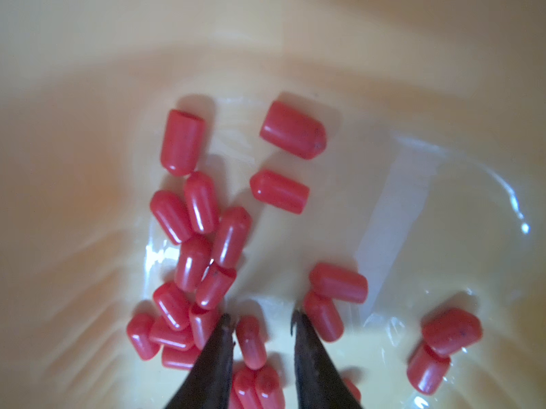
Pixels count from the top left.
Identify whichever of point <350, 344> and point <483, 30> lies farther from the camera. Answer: point <350, 344>
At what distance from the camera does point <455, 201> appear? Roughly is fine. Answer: 8 centimeters
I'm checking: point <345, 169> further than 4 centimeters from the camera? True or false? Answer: true
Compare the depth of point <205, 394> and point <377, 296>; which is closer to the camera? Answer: point <205, 394>
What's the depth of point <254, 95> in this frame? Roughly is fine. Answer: 7 centimeters
